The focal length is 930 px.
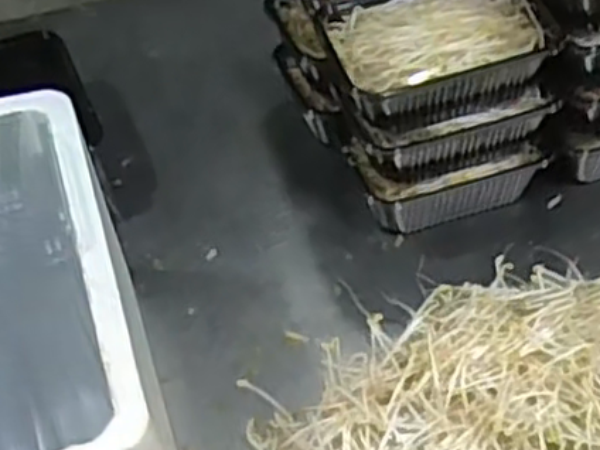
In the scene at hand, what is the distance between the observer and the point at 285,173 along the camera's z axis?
0.899 meters

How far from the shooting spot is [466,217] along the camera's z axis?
0.848m

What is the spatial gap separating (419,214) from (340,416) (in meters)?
0.218

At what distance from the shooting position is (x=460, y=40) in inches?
28.36

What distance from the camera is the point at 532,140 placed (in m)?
0.807

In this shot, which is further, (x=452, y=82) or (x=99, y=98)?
(x=99, y=98)

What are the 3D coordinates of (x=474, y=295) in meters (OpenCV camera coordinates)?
(0.145, 0.058, 0.762)

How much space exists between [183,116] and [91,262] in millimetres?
391

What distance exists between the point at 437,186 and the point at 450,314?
0.403 feet

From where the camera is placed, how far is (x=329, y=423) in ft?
2.309

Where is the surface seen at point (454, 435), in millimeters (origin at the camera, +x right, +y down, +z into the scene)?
(115, 157, 682)

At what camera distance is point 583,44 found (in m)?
0.737

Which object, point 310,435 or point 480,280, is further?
point 480,280

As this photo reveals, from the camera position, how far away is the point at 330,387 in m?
0.729

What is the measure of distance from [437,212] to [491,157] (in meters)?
0.074

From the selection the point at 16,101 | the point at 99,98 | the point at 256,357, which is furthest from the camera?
the point at 99,98

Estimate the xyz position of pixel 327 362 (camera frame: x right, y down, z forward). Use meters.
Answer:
(0.023, 0.111, 0.751)

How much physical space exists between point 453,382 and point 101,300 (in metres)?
0.283

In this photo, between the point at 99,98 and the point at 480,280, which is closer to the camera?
the point at 480,280

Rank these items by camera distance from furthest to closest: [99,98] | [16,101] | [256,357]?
[99,98], [256,357], [16,101]

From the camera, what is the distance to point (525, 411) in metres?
0.685

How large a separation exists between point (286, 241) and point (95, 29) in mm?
425

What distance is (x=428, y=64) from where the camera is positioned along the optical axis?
70.7cm
